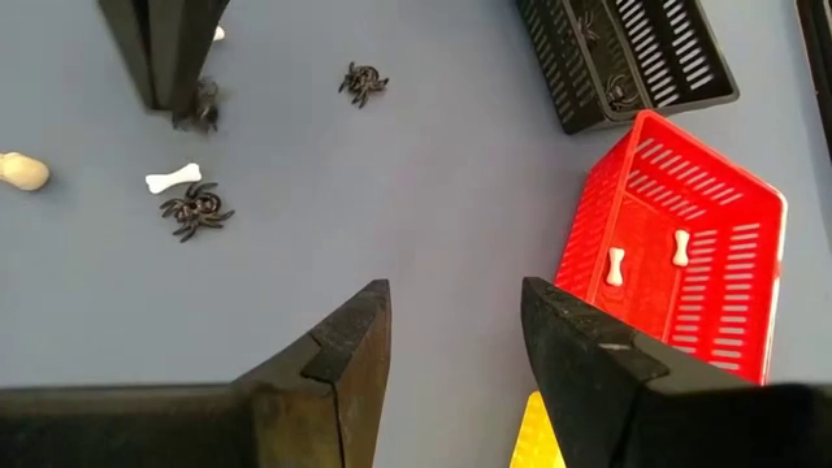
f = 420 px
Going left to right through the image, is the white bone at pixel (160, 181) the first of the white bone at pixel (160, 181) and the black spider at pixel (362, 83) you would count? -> yes
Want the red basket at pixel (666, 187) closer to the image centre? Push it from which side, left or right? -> right
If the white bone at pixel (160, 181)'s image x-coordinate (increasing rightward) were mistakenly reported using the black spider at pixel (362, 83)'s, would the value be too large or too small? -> too large
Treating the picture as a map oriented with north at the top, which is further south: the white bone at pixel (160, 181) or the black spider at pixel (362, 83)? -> the white bone
